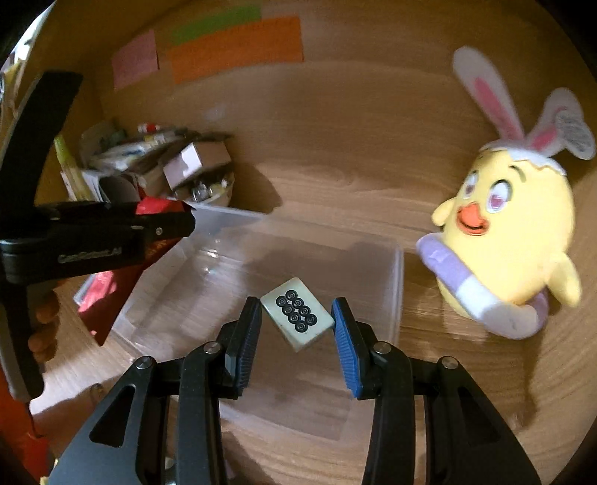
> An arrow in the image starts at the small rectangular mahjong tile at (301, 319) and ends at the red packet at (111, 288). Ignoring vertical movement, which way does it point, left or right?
Left
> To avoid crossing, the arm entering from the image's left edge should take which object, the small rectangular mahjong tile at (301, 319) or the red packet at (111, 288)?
The red packet
